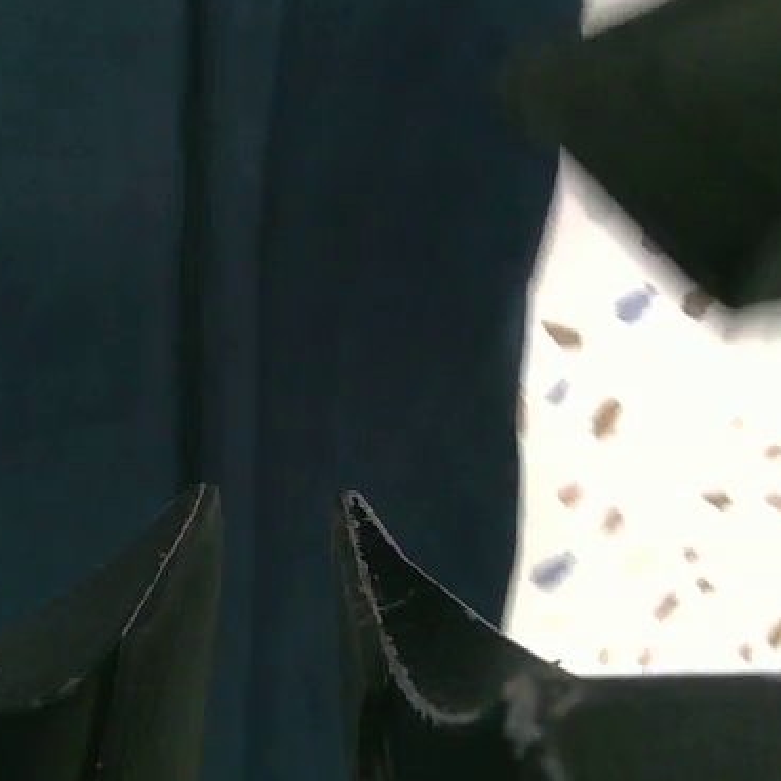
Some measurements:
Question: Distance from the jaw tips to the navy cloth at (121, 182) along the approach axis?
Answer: roughly 107 mm

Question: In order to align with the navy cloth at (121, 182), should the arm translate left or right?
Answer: left

